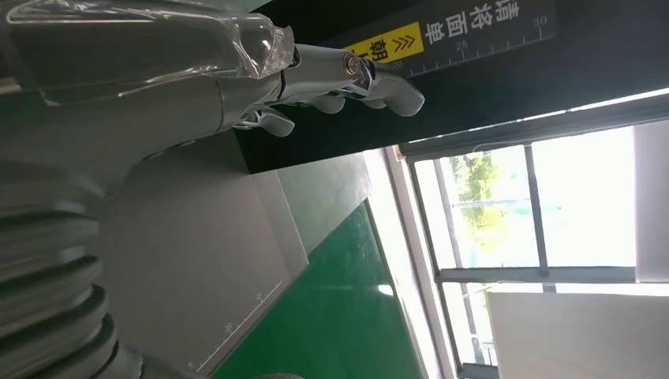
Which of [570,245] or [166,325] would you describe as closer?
[166,325]

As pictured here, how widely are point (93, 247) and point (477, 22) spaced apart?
0.967 feet

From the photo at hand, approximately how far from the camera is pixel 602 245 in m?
2.15

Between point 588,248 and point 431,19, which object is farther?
point 588,248

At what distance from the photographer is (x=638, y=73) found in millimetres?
207

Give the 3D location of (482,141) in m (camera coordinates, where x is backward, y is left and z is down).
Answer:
(-2.229, -0.965, -0.336)

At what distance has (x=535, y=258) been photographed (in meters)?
2.39

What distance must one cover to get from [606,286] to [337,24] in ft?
8.77

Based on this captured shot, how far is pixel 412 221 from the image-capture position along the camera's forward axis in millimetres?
2585

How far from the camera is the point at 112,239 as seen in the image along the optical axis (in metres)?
0.23

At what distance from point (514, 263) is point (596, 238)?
1.729ft

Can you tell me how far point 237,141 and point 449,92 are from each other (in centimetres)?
21.9

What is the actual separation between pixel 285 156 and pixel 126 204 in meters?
0.15

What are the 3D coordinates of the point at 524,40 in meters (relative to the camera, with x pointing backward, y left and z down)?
(-0.224, -0.125, -0.101)

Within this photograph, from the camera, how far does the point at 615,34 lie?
0.20 m

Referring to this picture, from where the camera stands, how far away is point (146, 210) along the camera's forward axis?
0.832ft

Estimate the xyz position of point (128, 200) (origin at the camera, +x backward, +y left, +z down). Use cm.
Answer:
(-24.2, 14.9, 0.6)

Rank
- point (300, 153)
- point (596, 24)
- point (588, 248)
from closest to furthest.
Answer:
point (596, 24), point (300, 153), point (588, 248)

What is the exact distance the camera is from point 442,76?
25.4cm

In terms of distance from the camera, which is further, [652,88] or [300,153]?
[300,153]

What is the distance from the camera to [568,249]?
226.2 centimetres

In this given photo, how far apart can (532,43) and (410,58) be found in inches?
3.20

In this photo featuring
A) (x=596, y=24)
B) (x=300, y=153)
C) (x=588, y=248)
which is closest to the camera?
(x=596, y=24)
